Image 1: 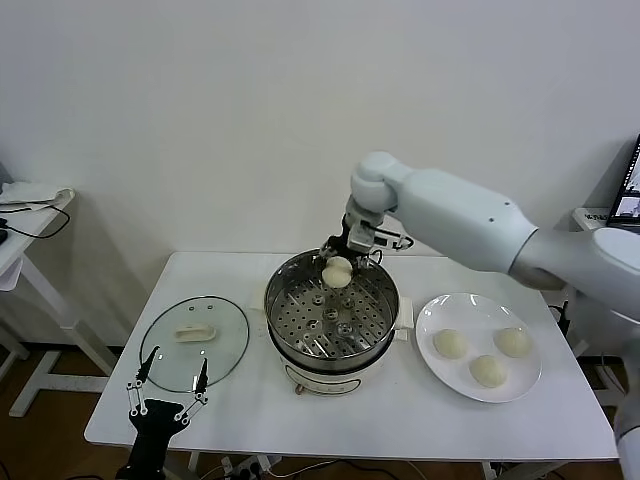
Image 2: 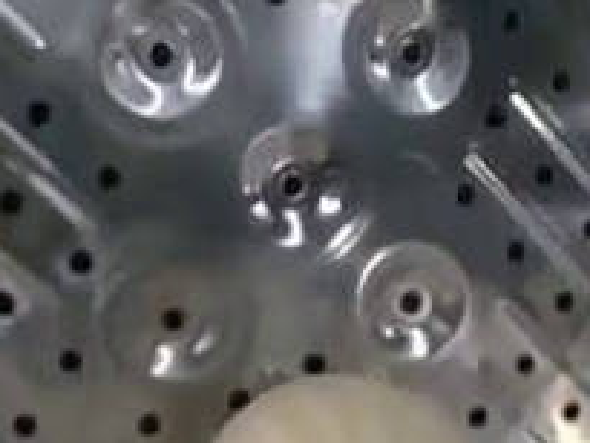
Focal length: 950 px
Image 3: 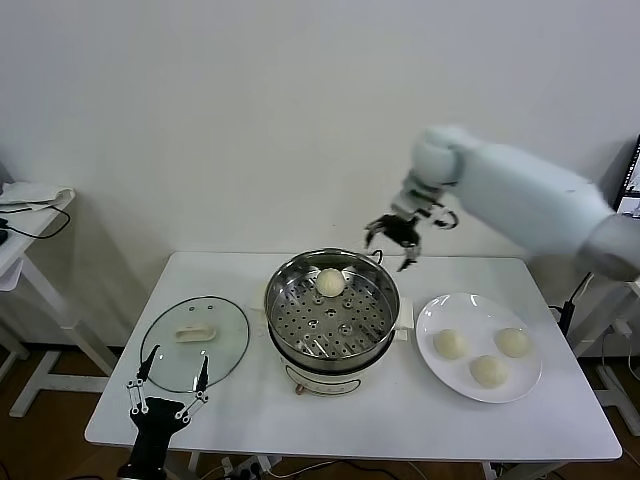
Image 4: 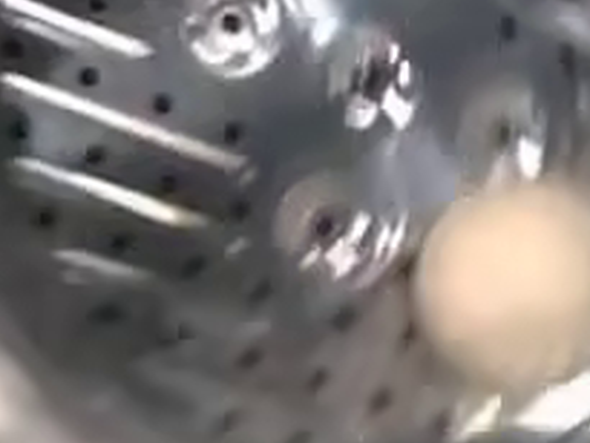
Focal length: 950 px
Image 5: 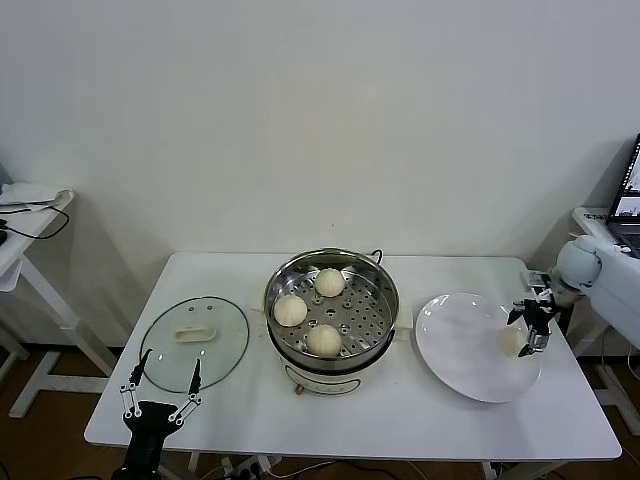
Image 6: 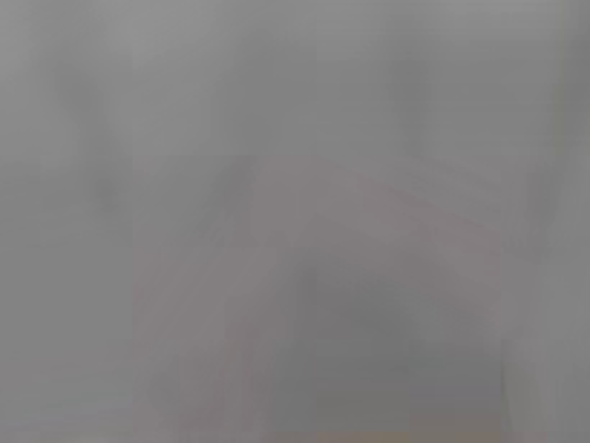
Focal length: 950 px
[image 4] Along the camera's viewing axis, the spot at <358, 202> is three hundred thirty-four millimetres out.
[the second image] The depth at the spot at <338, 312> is two hundred ninety millimetres.
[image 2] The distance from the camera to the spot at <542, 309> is three hundred seven millimetres.
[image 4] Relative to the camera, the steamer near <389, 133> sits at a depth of three hundred thirty-eight millimetres.
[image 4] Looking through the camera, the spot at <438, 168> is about three hundred forty-two millimetres away.
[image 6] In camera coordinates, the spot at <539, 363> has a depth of two hundred ninety-one millimetres.
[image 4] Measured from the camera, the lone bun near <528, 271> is three hundred eight millimetres away.
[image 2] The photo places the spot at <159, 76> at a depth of two hundred seventy millimetres.
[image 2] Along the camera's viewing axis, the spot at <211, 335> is two hundred eighty-one millimetres out.
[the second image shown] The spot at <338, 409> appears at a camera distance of two hundred thirty-two millimetres.
